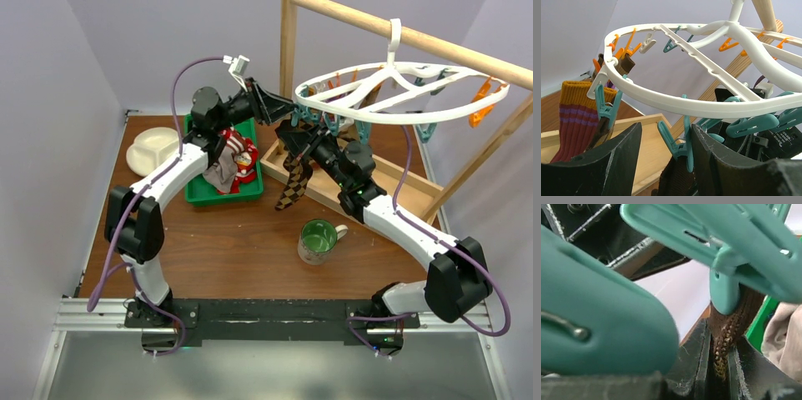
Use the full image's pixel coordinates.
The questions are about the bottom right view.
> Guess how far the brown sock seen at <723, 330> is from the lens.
~10.6 cm
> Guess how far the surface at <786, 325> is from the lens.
~43.3 cm
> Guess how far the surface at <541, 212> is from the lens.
~21.6 cm
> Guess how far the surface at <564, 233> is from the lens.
~14.3 cm
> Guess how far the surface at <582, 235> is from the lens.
~14.4 cm
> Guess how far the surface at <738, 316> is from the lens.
~10.6 cm
